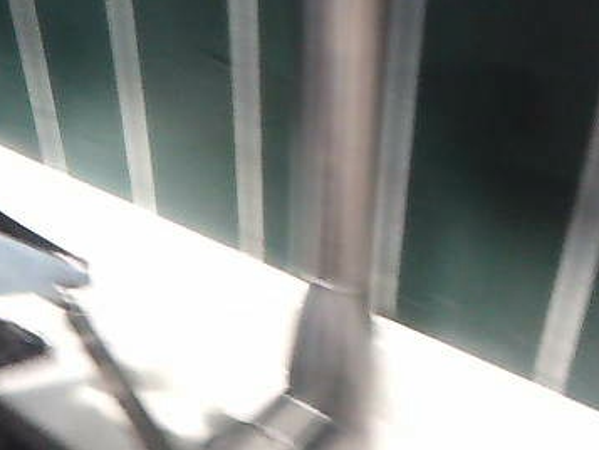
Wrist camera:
> Can you tell me whether the point at (64, 266) or the point at (81, 429) is closer to the camera?
The point at (64, 266)
> Can you tell me whether the point at (495, 254) or the point at (567, 47) is closer to the camera?
The point at (567, 47)
> Can you tell me whether the point at (463, 32) or the point at (442, 262) is closer to the camera?
The point at (463, 32)
> how far between the point at (495, 254) and the point at (594, 308)
~4.2 cm
> Compute the depth of the point at (594, 308) in camera coordinates.
~31.1 cm
